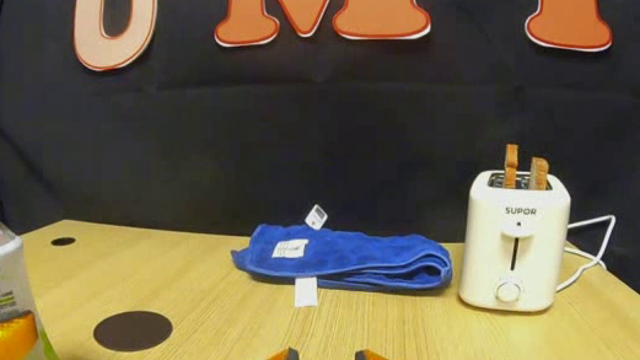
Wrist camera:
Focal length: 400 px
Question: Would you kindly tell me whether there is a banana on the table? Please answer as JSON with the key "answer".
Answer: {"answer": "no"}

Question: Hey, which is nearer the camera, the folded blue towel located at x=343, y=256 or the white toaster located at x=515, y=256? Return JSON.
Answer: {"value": "white toaster"}

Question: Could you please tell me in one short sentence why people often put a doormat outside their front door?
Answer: It lets people wipe dirt off their shoes before coming inside.

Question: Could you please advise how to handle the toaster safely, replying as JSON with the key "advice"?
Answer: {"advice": "Unplug it and let it cool before moving it, then hold it by the sides and keep clear of the slots."}

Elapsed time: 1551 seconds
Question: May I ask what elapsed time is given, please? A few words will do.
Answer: 1551 seconds

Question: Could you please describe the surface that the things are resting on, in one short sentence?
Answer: They are resting on a light wood-grain tabletop.

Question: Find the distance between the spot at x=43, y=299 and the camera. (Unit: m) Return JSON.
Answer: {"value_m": 0.424}

